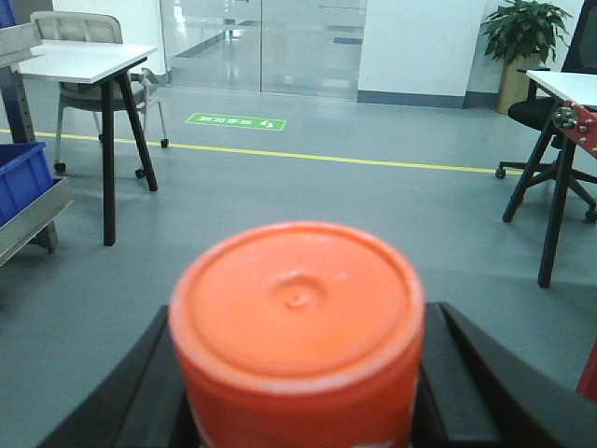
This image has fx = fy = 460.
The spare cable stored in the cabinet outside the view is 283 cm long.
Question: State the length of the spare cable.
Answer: 283 cm

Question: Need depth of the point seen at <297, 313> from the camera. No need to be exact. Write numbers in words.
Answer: Eight centimetres

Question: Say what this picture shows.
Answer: It shows an office-like or workshop-like room with tables and chairs, seen past a blurry orange object close to the camera.

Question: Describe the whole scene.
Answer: A blurry, rounded orange object fills the lower middle of the view, close to the camera. Behind it is an indoor room with a smooth grey-green floor crossed by a yellow line, with white-topped tables and chairs on both sides. A potted plant stands near the back wall, and part of a blue container is visible at the left edge.

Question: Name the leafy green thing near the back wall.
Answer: It is a potted plant.

